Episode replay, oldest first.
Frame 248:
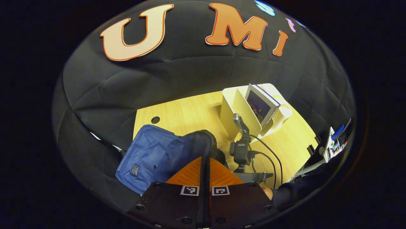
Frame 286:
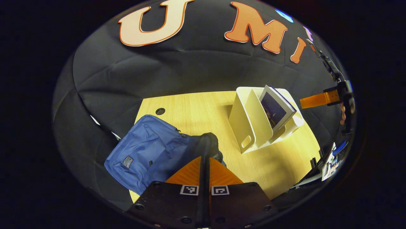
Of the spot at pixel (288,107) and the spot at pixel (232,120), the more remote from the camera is the spot at pixel (232,120).
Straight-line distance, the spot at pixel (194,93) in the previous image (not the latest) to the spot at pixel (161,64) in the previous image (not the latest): 31.1 centimetres.
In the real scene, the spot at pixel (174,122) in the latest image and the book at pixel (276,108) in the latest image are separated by 45.8 centimetres, point to point.
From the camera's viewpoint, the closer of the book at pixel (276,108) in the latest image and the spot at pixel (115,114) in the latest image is the book at pixel (276,108) in the latest image.
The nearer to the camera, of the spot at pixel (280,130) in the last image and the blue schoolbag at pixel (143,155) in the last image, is the blue schoolbag at pixel (143,155) in the last image.
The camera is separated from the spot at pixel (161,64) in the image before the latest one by 39.0 centimetres.
